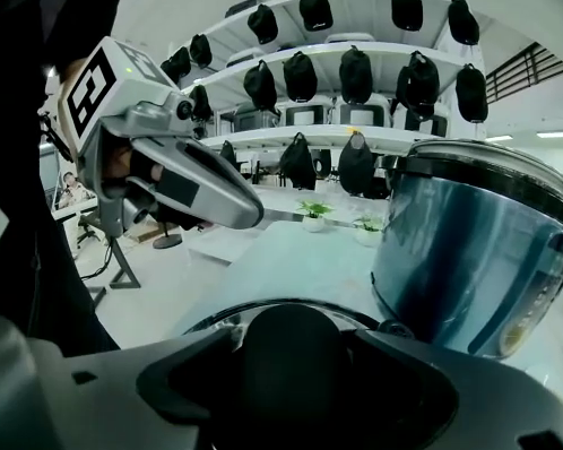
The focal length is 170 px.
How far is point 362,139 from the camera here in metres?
0.668

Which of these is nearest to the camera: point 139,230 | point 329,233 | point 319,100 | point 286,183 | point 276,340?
point 276,340

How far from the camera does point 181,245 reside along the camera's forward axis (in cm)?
184.3

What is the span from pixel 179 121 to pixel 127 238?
9.885 ft

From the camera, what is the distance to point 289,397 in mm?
61

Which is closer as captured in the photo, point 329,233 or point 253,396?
point 253,396

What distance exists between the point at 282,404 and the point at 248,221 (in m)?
0.119

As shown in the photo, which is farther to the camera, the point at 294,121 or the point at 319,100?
the point at 294,121

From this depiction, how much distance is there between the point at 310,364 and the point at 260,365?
0.094 feet

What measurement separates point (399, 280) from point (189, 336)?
208 mm

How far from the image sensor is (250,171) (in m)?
2.538

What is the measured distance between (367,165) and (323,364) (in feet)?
2.462

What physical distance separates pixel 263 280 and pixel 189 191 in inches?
8.20

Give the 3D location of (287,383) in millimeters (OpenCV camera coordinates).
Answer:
(3, 83, 67)

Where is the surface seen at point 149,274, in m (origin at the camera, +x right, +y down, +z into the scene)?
(-1.233, 0.423, 1.320)

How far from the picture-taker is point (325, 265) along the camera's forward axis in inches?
12.71

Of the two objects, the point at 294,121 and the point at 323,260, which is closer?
the point at 323,260

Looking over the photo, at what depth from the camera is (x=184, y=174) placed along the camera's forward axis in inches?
4.12

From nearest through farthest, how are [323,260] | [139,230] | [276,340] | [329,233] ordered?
[276,340] → [323,260] → [329,233] → [139,230]

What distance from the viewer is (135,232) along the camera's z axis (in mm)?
2106

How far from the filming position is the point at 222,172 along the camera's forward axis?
0.145 metres

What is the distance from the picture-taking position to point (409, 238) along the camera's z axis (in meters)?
0.154

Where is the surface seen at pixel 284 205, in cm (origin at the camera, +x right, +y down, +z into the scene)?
(1.6, -11.4, 97.8)
